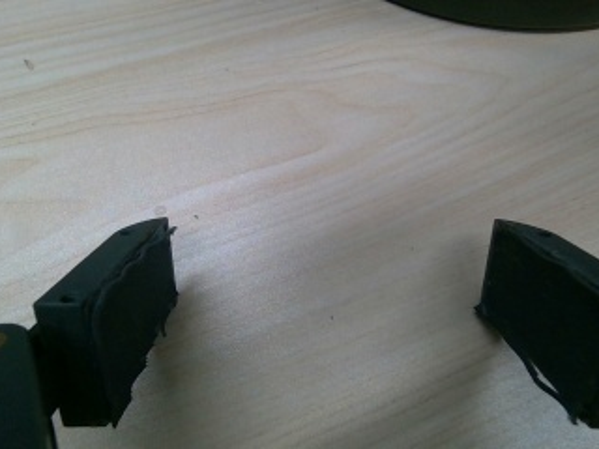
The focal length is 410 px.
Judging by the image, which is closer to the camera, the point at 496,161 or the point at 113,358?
the point at 113,358

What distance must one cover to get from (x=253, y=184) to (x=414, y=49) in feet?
0.270

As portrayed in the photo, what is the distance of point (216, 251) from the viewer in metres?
0.110

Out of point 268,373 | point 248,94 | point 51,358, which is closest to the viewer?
point 51,358

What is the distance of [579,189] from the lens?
0.122 meters

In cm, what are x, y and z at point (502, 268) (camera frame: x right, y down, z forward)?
(4.3, 0.9, 8.5)

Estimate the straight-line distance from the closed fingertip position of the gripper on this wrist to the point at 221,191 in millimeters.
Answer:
36

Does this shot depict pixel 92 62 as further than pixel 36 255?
Yes

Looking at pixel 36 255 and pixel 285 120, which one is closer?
pixel 36 255

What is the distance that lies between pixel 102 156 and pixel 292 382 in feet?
0.291

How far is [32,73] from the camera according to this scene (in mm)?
142

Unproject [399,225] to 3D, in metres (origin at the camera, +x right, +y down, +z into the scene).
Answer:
(0.028, 0.000, 0.115)

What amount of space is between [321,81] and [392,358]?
0.094 m

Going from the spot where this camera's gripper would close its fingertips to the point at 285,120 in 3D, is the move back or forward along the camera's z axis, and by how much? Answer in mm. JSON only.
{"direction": "forward", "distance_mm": 19}

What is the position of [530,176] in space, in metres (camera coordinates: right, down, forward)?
(0.070, -0.015, 0.124)

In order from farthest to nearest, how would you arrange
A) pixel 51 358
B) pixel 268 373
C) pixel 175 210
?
pixel 175 210 > pixel 268 373 > pixel 51 358

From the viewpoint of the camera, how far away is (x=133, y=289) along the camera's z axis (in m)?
0.071

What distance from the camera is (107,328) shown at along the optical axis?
0.063 m

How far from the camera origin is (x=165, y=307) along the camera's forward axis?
0.086 metres

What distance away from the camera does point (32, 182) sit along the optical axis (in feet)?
0.394

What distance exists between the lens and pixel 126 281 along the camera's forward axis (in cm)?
6.9

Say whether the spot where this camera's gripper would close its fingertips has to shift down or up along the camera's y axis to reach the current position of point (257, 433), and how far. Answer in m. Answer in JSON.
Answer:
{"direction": "down", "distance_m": 0.039}

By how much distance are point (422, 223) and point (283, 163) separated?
0.146 feet

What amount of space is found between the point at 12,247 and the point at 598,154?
177 mm

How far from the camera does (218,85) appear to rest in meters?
0.140

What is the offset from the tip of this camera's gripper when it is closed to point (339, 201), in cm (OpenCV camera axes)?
(0.3, -1.4, 0.5)
